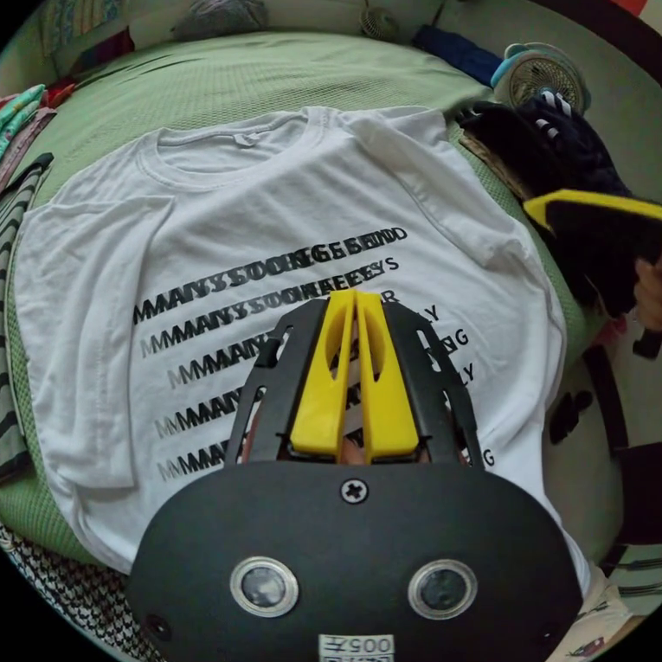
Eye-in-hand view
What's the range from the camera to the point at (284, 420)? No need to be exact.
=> 7 centimeters
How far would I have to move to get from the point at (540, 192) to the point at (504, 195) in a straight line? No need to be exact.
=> 6 centimeters
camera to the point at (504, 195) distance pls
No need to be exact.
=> 26 centimeters
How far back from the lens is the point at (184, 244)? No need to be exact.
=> 17 centimeters
